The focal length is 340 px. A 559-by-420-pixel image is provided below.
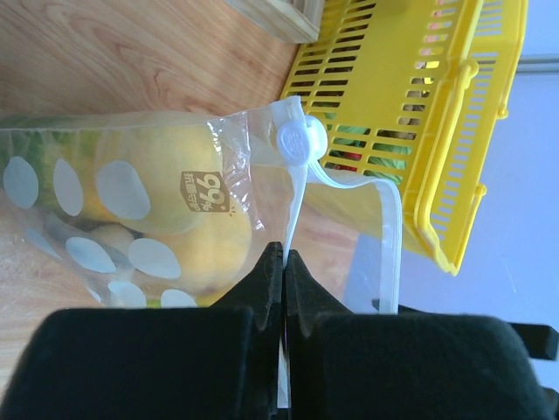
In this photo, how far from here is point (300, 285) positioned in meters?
0.099

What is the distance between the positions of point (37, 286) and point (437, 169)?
13.80 inches

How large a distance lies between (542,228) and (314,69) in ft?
1.886

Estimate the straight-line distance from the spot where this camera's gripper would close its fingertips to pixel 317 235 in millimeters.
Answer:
500

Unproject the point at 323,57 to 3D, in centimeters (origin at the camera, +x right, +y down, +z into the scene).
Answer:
(4.9, -19.8, 43.3)

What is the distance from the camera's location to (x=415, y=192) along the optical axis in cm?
29.9

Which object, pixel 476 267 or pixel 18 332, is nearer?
pixel 18 332

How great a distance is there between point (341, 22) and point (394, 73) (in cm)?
13.0

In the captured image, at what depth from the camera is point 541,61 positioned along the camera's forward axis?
2.291 feet

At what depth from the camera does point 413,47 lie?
1.169 feet

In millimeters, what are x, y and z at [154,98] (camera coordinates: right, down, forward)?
(-126, -110, 327)

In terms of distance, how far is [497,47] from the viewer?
59.9 cm

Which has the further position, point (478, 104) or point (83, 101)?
point (478, 104)

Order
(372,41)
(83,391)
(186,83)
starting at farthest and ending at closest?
(372,41)
(186,83)
(83,391)

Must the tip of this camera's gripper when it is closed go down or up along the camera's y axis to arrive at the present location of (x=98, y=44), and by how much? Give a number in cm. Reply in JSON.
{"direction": "up", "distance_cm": 15.7}

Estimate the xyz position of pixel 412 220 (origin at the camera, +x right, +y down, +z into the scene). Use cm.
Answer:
(11.4, 0.7, 30.4)

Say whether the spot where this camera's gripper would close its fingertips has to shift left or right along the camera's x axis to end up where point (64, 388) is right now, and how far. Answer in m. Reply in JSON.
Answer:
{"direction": "left", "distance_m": 0.019}

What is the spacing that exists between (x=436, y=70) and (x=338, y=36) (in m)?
0.155

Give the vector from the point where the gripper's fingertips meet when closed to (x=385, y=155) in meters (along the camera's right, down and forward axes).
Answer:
(0.100, -0.075, 0.186)

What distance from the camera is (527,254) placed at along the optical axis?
682 mm

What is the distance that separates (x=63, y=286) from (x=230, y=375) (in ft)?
1.068

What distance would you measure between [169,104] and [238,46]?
120 millimetres

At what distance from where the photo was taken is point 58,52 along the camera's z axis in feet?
0.840

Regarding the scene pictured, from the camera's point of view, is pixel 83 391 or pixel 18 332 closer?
pixel 83 391

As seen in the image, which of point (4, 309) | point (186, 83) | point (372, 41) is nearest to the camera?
point (4, 309)

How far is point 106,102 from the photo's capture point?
29.2cm

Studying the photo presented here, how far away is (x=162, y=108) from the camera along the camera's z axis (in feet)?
1.099
